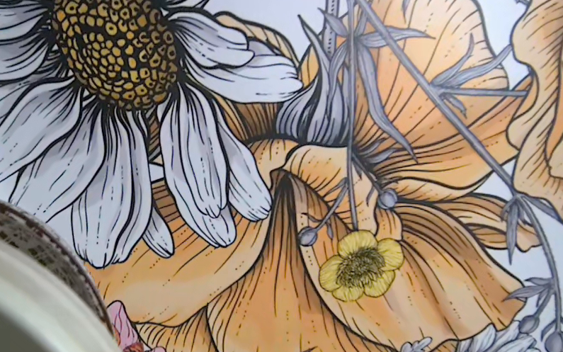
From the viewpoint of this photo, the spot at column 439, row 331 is 439 mm away.
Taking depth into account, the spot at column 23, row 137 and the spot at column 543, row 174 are 393 mm apart.
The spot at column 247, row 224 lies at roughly 383 mm from the camera.
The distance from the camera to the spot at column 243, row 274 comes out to 393 mm.
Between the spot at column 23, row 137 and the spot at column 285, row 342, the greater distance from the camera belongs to the spot at column 285, row 342.
